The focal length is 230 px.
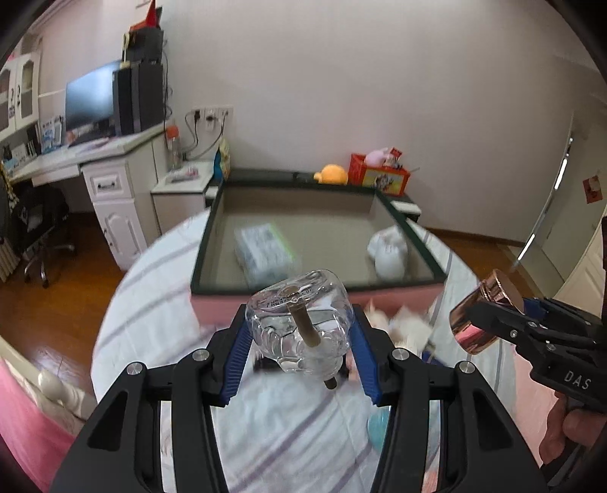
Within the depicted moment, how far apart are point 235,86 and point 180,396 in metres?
1.401

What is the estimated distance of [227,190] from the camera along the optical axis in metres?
0.369

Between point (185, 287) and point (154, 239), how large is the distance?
106.7 centimetres

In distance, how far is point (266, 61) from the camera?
95.6 centimetres

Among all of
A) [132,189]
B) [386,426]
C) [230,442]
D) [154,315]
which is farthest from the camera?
[132,189]

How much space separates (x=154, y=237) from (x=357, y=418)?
1273 millimetres

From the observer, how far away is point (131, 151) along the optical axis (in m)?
0.770

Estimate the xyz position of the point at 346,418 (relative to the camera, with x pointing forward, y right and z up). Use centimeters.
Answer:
(16.4, 4.3, -14.8)

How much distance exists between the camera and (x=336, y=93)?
1108 mm

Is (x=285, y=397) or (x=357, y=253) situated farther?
(x=357, y=253)

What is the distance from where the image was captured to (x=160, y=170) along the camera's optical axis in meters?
1.066

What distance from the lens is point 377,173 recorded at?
4.007 ft

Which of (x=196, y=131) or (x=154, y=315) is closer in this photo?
(x=154, y=315)

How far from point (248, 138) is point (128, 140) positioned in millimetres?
699

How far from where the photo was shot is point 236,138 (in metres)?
1.239

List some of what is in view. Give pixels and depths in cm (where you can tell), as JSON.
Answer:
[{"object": "desk", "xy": [114, 151], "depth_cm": 69.0}, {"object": "flat packet", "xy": [263, 250], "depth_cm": 27.1}, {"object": "clear glass bottle", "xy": [303, 299]}, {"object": "rose-gold lid", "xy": [492, 292], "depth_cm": 11.5}, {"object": "striped bed cover", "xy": [158, 304], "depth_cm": 22.7}]

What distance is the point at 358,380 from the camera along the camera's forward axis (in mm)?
194

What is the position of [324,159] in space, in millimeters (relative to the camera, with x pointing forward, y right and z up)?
(1368, 168, 556)
